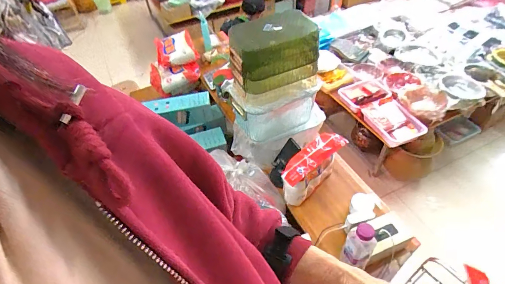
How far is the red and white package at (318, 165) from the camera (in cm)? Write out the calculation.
Edges: (347, 139), (286, 203)
True size ≈ 27.5 cm
Apparent size = √((347 - 286)² + (203 - 139)²) = 88 px
Focal length ≈ 310 px
Distance = focal length · true size / apparent size = 310 · 27.5 / 88 = 96.9 cm
